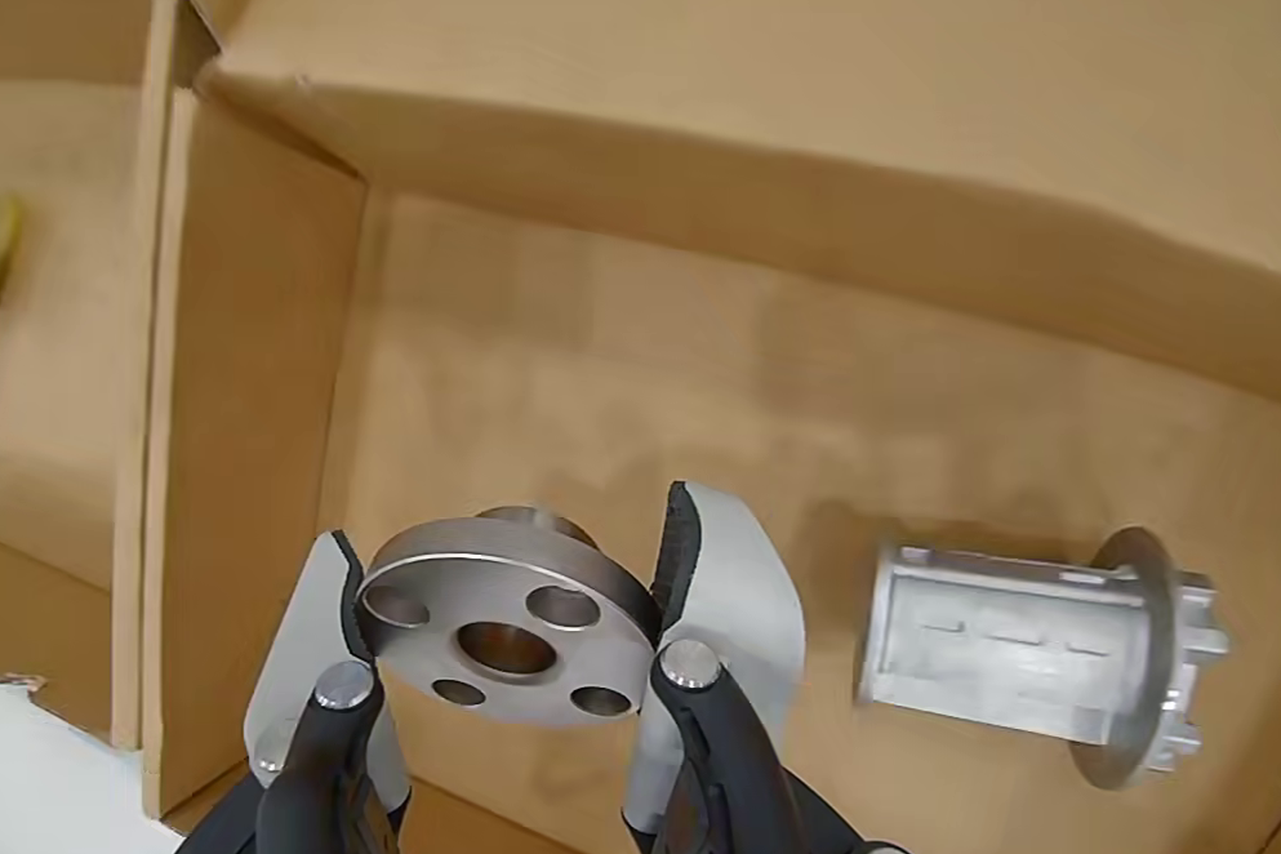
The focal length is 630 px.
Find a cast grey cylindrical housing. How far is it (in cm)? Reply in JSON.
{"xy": [1036, 658], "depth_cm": 13.3}
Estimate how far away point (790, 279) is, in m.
0.17
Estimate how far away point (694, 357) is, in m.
0.18
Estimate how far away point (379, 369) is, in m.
0.21
